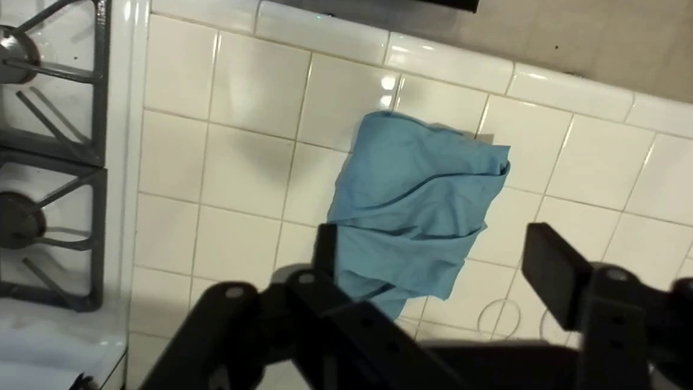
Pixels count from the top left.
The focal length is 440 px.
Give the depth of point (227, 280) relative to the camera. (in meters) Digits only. 0.624
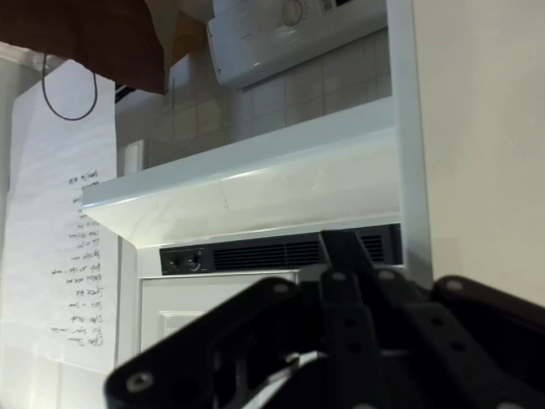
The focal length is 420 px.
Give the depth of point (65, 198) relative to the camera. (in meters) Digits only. 1.115
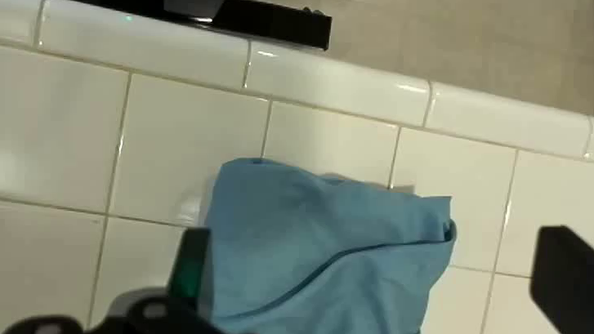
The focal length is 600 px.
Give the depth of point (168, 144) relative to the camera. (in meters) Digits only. 0.454
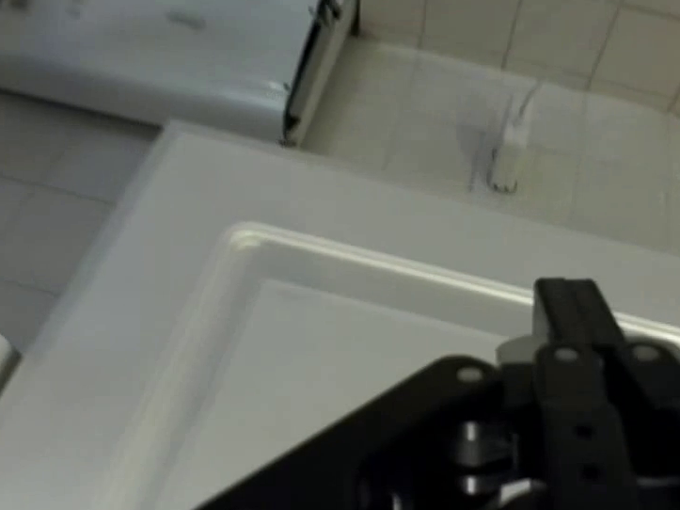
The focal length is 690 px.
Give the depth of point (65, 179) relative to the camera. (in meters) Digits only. 0.782
